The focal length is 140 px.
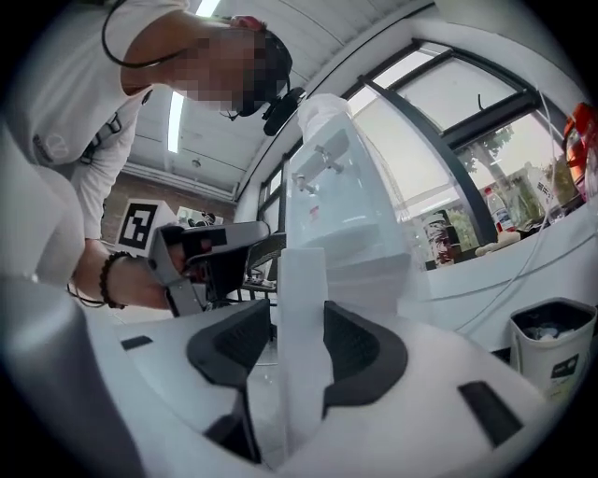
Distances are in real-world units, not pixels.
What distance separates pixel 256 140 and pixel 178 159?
74.76 inches

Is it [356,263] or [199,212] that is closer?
[356,263]

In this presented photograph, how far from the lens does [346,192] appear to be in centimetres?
31.0

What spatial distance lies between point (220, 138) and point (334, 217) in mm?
2962

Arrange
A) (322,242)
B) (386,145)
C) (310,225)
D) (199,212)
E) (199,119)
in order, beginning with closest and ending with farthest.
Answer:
(322,242) < (310,225) < (386,145) < (199,119) < (199,212)

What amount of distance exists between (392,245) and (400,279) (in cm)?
6.7

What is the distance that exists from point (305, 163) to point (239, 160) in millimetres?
2917

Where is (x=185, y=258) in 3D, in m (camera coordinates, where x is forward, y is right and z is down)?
(0.133, -0.129, 0.027)

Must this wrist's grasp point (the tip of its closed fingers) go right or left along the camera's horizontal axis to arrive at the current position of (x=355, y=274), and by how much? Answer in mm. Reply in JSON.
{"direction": "right", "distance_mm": 106}

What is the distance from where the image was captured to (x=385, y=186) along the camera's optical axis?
8.39 inches

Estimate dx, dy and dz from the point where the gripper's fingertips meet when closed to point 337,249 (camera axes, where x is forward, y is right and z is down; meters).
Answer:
(0.137, 0.075, -0.025)

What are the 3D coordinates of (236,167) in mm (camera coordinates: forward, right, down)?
(2849, -1403, -1492)

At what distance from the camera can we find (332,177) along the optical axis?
361 millimetres

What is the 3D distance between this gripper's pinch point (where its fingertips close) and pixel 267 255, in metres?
0.503

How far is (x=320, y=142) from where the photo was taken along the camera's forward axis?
37.6cm

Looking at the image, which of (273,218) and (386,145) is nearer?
(386,145)

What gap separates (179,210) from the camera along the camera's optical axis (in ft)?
8.345

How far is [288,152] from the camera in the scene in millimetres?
2277

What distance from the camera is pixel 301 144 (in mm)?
2047

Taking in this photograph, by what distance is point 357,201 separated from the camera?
0.275 m

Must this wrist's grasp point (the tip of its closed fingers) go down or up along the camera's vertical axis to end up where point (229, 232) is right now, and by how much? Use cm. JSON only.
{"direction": "up", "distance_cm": 5.4}

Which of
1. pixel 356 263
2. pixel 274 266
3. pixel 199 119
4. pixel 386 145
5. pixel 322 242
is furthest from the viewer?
pixel 199 119

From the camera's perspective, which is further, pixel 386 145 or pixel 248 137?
pixel 248 137

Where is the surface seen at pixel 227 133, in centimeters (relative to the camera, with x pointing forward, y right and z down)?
(206.1, -129.4, -182.0)

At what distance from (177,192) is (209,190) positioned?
0.826 metres

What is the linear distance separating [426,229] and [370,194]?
37.0 cm

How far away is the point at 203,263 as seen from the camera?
0.164 meters
